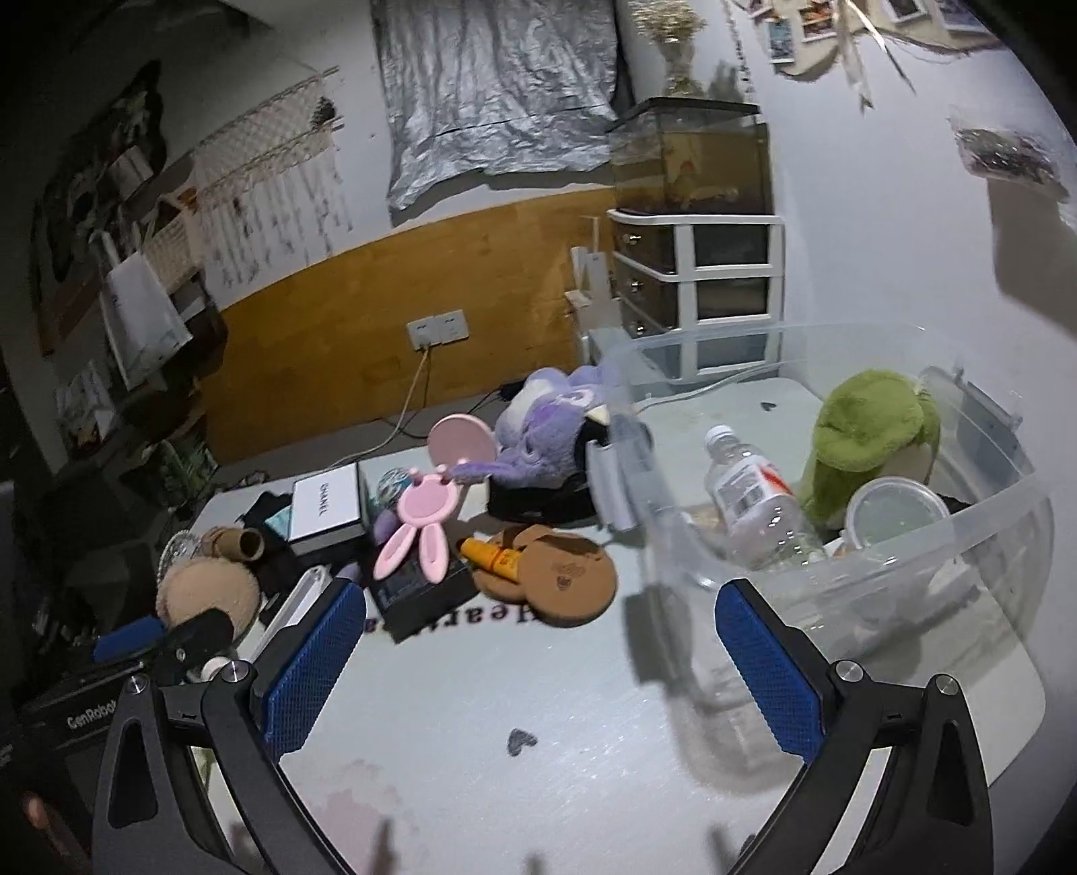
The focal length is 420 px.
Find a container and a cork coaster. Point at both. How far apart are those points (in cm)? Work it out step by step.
Container: pixel (678, 153), depth ≈ 46.1 cm
Cork coaster: pixel (570, 578), depth ≈ 38.2 cm
Difference across the image ≈ 59.1 cm
Depth difference = 46.1 - 38.2 = 7.9 cm
Distance = √(difference across the image² + depth difference²) = √(59.1² + 7.9²) = 59.6 cm
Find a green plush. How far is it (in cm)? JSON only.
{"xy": [876, 427], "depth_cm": 25.4}
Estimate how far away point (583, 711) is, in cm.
29.4
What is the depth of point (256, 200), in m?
0.81
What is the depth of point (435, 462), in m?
0.56
